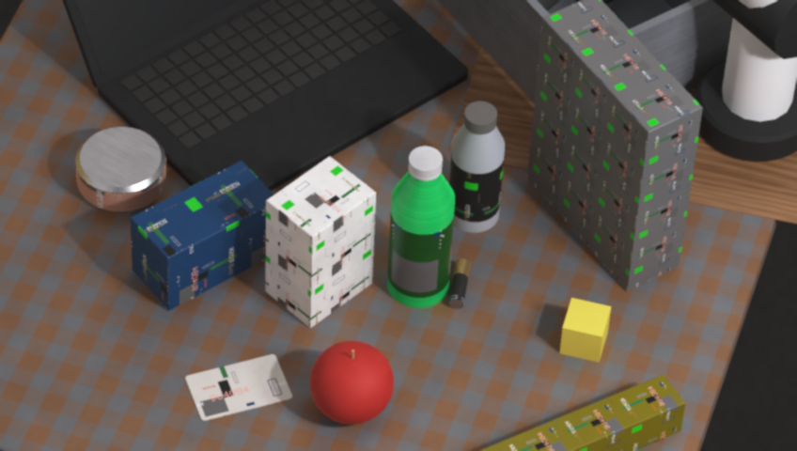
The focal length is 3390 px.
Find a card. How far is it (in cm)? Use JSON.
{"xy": [238, 387], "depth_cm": 307.1}
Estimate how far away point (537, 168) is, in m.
3.223
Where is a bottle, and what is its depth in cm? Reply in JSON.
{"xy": [421, 232], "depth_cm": 306.0}
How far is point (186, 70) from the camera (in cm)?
331.2
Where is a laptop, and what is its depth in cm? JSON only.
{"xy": [258, 76], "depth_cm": 331.2}
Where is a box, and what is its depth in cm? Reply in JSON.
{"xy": [613, 142], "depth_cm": 306.3}
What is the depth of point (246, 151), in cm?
324.6
